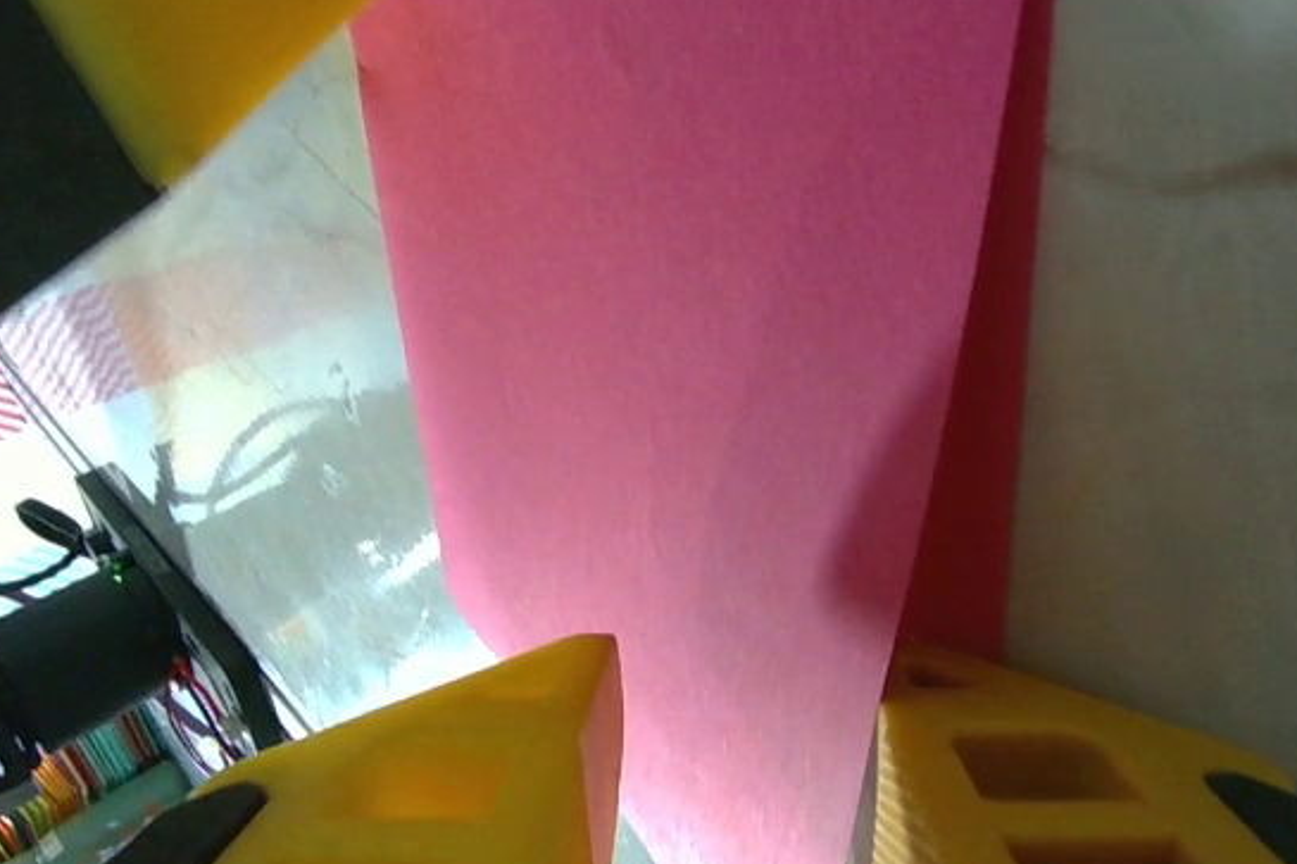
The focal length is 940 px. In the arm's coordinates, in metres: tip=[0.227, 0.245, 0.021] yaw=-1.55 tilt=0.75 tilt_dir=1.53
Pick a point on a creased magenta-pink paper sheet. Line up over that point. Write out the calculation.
Creased magenta-pink paper sheet: pixel (684, 67)
Where the gripper would land: (801, 624)
Gap right in the picture: about -0.014 m
Gap up in the picture: about 0.057 m
Picture right, in the arm's axes = (cos(yaw), sin(yaw)) = (cos(-1.55), sin(-1.55)) = (0.021, -1.000)
Picture up, in the arm's axes = (-sin(yaw), cos(yaw)) = (1.000, 0.021)
Move = gap right * picture right + gap up * picture up = -0.014 * (0.021, -1.000) + 0.057 * (1.000, 0.021) = (0.057, 0.015) m
Goal = tip + move = (0.227, 0.245) + (0.057, 0.015) = (0.284, 0.260) m
Distance to move = sqrt(0.057^2 + 0.015^2) = 0.059 m
Already lined up (within 0.02 m)? 0.059 >= 0.02, so no
